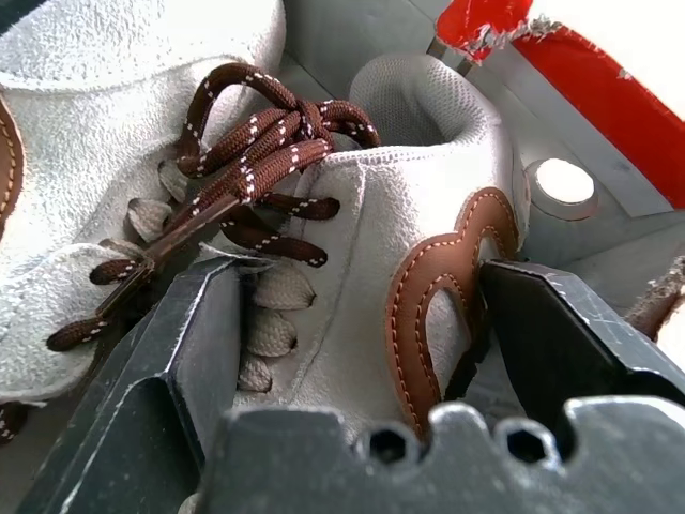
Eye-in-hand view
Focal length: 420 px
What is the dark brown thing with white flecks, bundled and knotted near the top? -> A shoelace.
So which is further, the shoes located at (352, 213) or the spot at pixel (599, 328)? -> The shoes located at (352, 213).
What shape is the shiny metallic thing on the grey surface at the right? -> Round, like a disc.
I want to know how far the spot at pixel (435, 262) is from the camera. A rough figure will do. -> 9 centimeters.
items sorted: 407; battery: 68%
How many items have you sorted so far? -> 407 items.
I'd like the distance from the camera to the spot at pixel (176, 328). A rough figure will do. -> 7 centimeters.
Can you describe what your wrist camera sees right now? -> Your dark gripper jaws are positioned around a small, pale shoe with brown trim, and another pale shoe is on the left. Brown laces with white flecks are bunched up between them. Behind them are a grey surface, a shiny round metal piece and a red and white object with a torn-looking edge.
